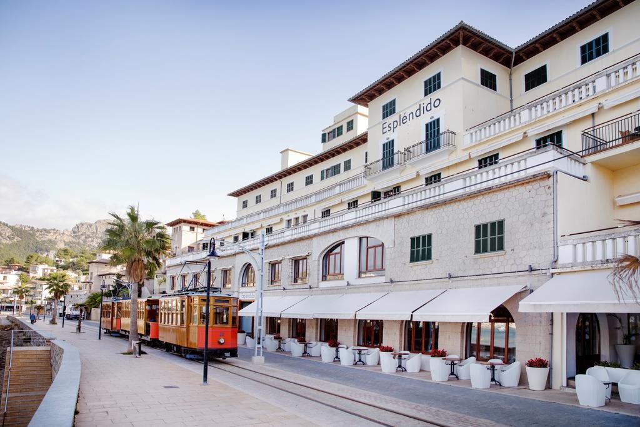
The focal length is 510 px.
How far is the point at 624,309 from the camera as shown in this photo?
39.9 ft

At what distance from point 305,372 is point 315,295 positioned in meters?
8.89

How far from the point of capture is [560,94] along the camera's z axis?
2088 centimetres

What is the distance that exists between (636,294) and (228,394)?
1068cm

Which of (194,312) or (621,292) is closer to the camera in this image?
(621,292)

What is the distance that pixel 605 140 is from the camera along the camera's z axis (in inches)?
753

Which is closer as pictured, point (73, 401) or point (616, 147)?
point (73, 401)

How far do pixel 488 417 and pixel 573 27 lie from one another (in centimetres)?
1847

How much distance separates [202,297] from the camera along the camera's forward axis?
923 inches

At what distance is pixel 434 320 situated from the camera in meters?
17.5

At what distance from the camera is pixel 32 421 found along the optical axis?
665 centimetres

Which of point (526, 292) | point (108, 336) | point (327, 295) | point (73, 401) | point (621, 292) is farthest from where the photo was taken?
point (108, 336)

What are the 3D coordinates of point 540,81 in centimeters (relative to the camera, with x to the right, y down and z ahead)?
(1066, -638, 2445)

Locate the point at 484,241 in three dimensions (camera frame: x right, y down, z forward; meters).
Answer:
(6.11, 1.02, 18.81)

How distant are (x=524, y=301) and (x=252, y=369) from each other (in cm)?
1130

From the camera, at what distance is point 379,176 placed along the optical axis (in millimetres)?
29609

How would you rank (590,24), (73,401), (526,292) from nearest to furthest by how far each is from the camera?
1. (73,401)
2. (526,292)
3. (590,24)

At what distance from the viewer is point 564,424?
427 inches

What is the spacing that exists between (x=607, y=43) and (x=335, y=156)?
2006cm

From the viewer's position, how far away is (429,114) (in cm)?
2666

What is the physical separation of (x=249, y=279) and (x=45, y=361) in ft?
46.5

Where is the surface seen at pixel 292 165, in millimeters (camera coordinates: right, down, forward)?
(-2221, -3881, 41281)

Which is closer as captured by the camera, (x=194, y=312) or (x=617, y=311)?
(x=617, y=311)
